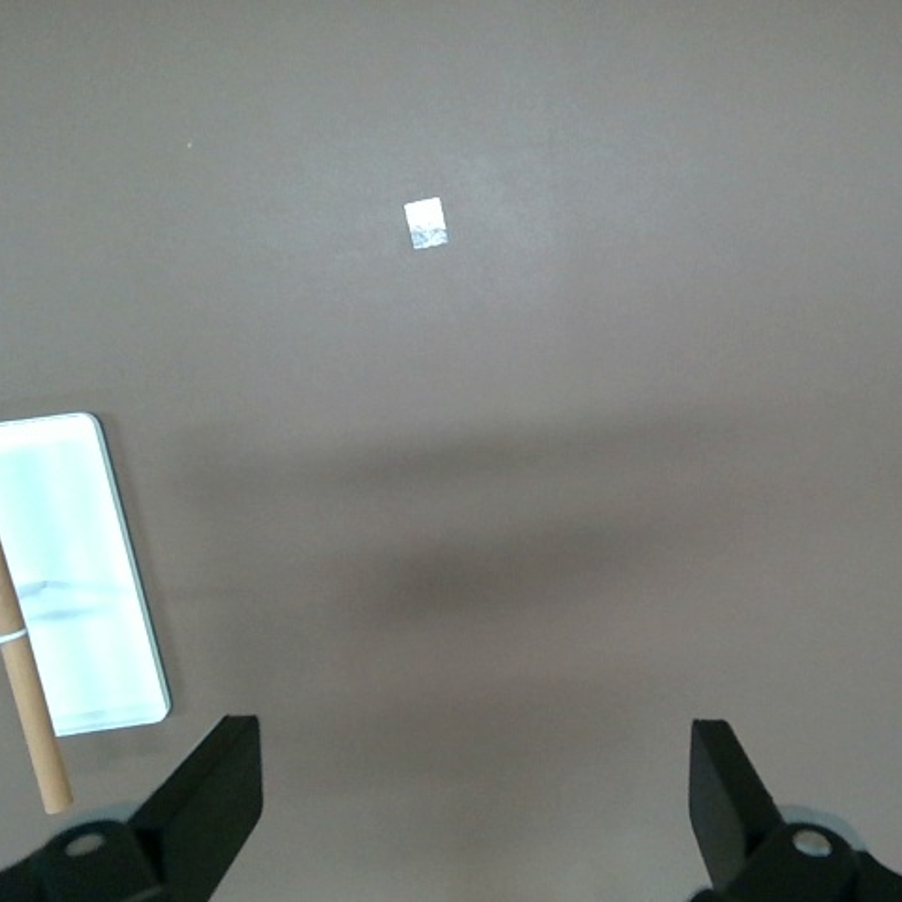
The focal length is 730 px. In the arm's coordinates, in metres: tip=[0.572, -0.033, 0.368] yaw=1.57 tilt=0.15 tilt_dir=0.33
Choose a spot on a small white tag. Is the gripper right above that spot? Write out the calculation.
Small white tag: pixel (427, 224)
Where the gripper would land: (483, 425)
Error right in the picture: about -0.035 m
Error up in the picture: about 0.141 m
Picture right, in the arm's axes = (cos(yaw), sin(yaw)) = (cos(1.57), sin(1.57)) = (0.001, 1.000)
Picture up, in the arm's axes = (-sin(yaw), cos(yaw)) = (-1.000, 0.001)
Move = error right * picture right + error up * picture up = -0.035 * (0.001, 1.000) + 0.141 * (-1.000, 0.001) = (-0.141, -0.035) m
Goal = tip + move = (0.572, -0.033) + (-0.141, -0.035) = (0.431, -0.068) m
Distance to move = sqrt((-0.141)^2 + (-0.035)^2) = 0.145 m
Lined up (within 0.02 m)? 0.145 >= 0.02, so no
